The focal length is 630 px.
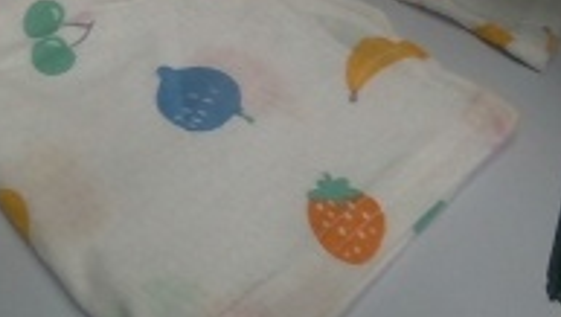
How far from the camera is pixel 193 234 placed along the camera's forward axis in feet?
0.57

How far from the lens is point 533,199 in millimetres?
223

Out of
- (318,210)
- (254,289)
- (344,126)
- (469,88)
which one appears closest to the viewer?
(254,289)

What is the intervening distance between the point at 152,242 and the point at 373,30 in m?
0.13

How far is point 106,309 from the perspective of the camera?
15.1 cm

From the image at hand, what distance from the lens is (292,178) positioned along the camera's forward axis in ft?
0.64

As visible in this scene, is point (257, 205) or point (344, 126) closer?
point (257, 205)

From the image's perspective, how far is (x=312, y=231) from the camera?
0.604 feet

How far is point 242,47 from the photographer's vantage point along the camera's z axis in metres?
0.22

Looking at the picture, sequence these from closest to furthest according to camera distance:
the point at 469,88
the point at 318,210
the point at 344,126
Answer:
1. the point at 318,210
2. the point at 344,126
3. the point at 469,88

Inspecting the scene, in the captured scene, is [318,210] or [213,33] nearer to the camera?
[318,210]

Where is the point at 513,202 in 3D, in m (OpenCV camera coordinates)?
(0.074, 0.014, 0.219)

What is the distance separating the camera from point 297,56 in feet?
0.75

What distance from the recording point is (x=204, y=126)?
19.7 cm

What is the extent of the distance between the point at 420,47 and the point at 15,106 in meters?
0.15

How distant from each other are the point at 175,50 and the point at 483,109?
0.362ft

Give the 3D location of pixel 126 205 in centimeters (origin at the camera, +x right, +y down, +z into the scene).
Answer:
(-4.3, 1.3, 17.2)

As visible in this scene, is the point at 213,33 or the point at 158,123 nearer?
the point at 158,123

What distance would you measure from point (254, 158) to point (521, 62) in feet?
0.43

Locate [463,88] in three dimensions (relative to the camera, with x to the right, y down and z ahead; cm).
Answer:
(6.4, -2.5, 23.8)

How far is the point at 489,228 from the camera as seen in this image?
0.21m

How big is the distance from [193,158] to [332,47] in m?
0.08

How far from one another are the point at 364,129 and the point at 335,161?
1.9 cm
